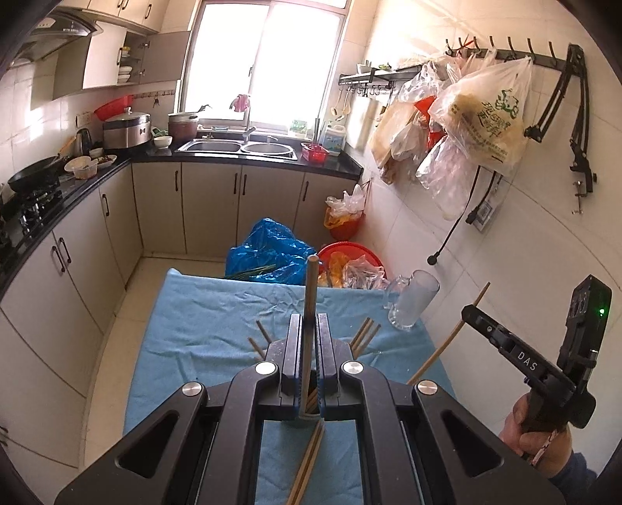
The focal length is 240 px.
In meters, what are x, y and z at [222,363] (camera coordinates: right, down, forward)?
(-0.169, 0.202, 0.411)

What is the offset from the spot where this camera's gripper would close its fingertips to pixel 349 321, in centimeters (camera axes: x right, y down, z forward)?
(10.0, 12.0, 44.4)

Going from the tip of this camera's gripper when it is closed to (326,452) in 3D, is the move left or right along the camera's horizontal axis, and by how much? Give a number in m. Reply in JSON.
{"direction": "right", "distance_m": 0.030}

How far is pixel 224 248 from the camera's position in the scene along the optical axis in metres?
1.572

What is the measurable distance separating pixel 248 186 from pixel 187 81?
1.096 meters

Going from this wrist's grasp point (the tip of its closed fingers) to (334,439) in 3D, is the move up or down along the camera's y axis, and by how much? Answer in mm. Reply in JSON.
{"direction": "down", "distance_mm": 289}

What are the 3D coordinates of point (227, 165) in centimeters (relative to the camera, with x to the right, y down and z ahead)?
(-46.5, -52.9, 122.5)

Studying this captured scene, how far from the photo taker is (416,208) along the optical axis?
86.6 centimetres

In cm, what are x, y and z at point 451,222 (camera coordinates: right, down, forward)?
(46.8, -12.0, 68.4)

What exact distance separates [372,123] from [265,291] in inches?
47.51

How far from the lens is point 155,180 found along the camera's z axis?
3.855 ft

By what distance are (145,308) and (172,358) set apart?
42.59 inches

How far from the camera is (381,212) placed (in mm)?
1141

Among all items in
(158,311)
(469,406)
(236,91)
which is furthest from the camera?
(236,91)

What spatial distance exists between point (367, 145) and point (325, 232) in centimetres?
63.8

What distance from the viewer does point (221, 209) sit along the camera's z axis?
1.389 meters

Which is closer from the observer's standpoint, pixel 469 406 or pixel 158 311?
pixel 158 311

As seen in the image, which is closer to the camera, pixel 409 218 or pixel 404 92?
pixel 404 92

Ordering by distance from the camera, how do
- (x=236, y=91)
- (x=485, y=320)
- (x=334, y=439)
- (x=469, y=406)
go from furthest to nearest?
(x=236, y=91) → (x=469, y=406) → (x=334, y=439) → (x=485, y=320)

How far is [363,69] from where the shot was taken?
3.315 ft

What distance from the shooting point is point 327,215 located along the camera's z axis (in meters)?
1.300

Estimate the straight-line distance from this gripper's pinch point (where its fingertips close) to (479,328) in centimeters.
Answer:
17.4

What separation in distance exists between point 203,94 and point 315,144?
3.293 ft

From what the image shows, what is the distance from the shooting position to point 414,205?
0.883m

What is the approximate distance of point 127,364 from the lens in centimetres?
87.6

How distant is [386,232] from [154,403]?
1.086 m

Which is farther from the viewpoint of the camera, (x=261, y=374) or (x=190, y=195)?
(x=190, y=195)
